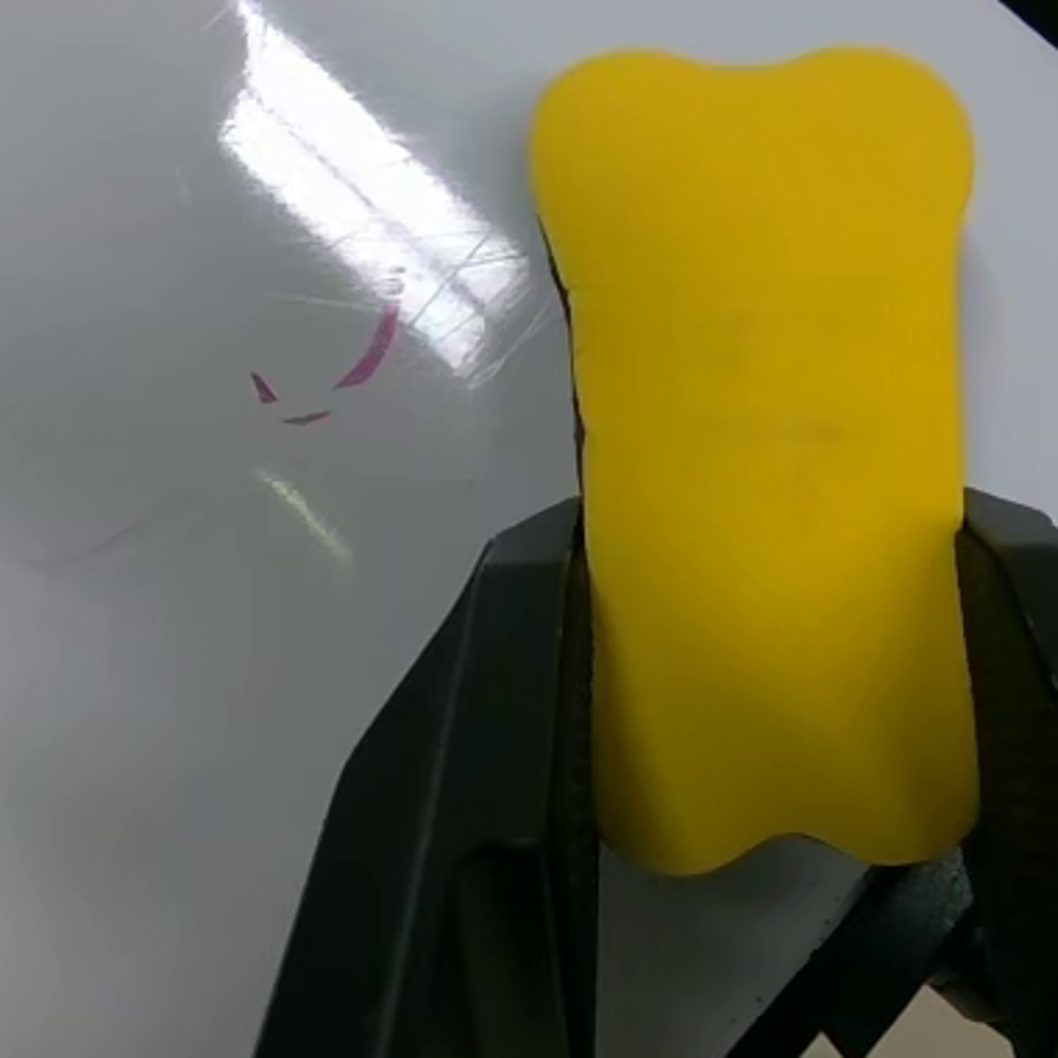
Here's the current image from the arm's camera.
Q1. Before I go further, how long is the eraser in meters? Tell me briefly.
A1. Looks like 0.065 m.

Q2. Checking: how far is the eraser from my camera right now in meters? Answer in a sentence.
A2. The camera is 0.086 m from the eraser.

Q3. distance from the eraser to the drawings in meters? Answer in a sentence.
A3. I get 0.050 m.

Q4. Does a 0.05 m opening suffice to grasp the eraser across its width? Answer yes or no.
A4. yes

